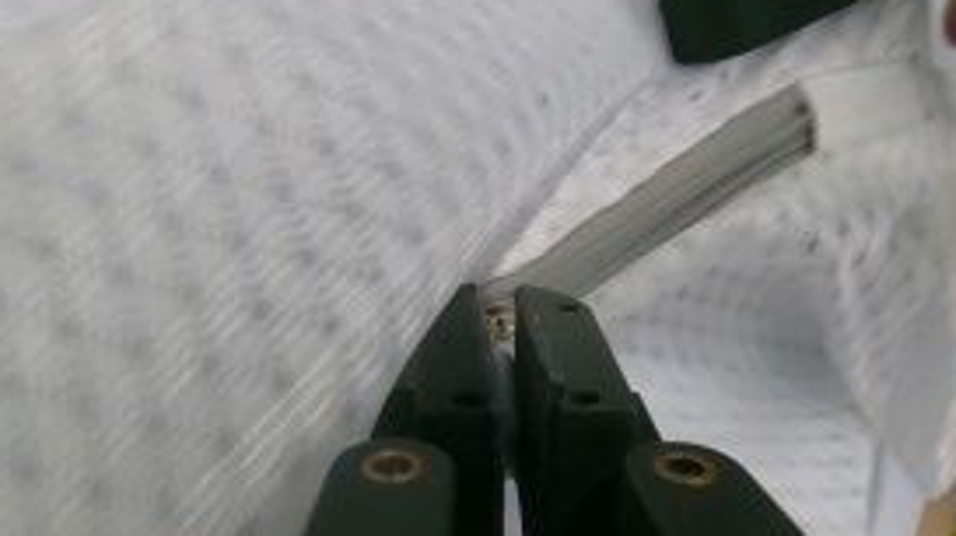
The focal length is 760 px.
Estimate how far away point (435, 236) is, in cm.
12.0
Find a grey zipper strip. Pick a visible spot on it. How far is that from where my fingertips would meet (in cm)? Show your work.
Where the fingertips would meet: at (512, 385), depth ≈ 11.2 cm
Grey zipper strip: at (681, 197), depth ≈ 14.9 cm
Forward = object depth - fingertip depth = 14.9 - 11.2 = 3.7 cm
Right of the fingertips ≈ 3.6 cm
Down from the fingertips ≈ -3.6 cm
Total distance = sqrt(forward^2 + right^2 + down^2) = sqrt(3.7^2 + 3.6^2 + (-3.6)^2) = 6.3 cm
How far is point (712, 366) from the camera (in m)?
0.148
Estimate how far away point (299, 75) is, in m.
0.129
